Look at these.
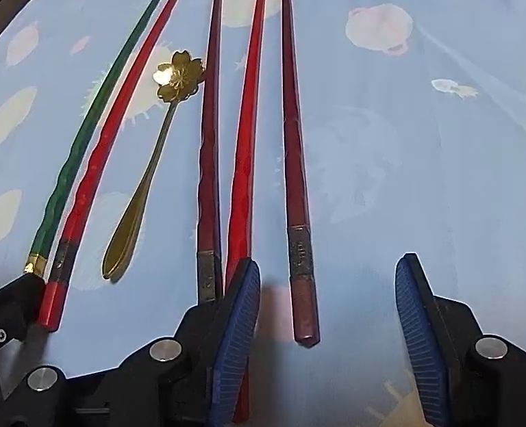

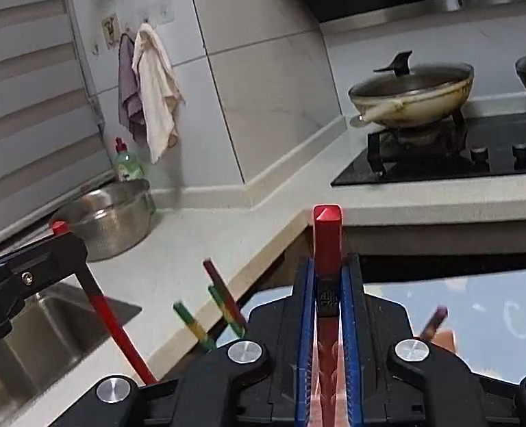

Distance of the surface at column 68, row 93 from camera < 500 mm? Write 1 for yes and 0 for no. 0
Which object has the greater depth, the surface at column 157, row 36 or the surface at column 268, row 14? The surface at column 268, row 14.
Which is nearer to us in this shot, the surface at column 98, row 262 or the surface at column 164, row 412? The surface at column 164, row 412.
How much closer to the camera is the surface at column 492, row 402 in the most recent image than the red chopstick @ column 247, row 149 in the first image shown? 103 mm.
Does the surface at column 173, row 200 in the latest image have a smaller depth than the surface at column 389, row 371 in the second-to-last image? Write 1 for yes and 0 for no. 0
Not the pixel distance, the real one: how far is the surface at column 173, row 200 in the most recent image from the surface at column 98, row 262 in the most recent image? About 278 mm.
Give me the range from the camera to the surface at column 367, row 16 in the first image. About 199 mm.
